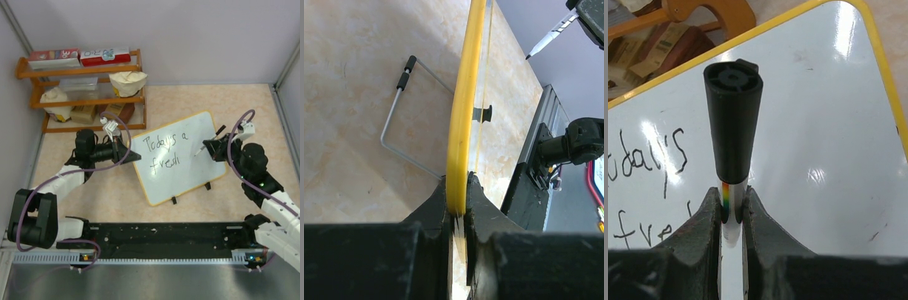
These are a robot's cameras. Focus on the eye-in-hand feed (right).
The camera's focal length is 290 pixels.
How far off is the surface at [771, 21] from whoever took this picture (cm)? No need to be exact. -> 21 cm
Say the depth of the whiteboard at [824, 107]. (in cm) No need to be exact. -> 21 cm
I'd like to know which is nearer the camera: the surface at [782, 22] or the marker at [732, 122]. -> The marker at [732, 122]
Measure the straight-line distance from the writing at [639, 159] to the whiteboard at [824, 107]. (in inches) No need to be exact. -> 7 in
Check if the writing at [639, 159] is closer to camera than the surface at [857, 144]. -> No
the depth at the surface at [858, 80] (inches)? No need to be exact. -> 8 in
